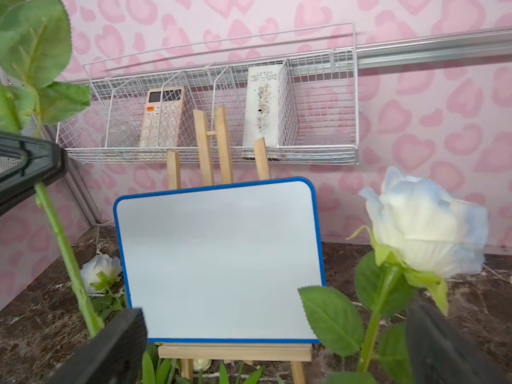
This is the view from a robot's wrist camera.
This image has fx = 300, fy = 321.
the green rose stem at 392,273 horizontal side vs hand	right
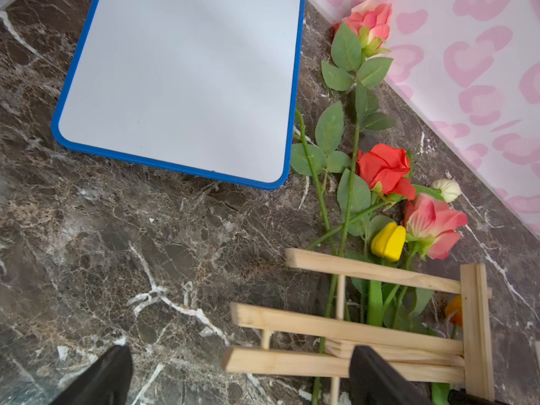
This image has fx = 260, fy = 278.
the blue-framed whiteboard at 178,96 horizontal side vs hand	left
